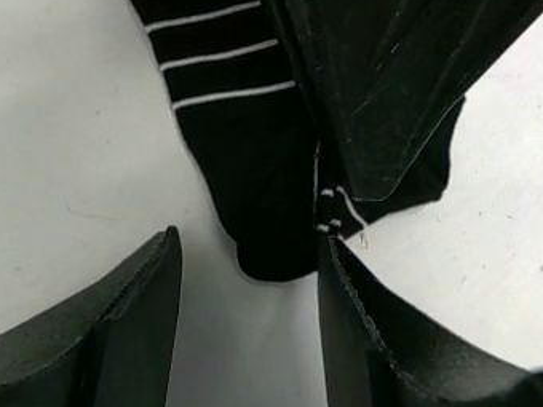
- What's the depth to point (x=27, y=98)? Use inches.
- 5.9 in or so.
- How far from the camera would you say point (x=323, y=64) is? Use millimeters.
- It's 129 mm away.
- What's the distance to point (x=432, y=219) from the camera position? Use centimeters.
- The depth is 19.7 cm.
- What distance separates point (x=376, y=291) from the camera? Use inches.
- It's 4.2 in away.
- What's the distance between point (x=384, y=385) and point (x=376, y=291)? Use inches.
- 1.5 in
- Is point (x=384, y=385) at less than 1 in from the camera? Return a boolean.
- false
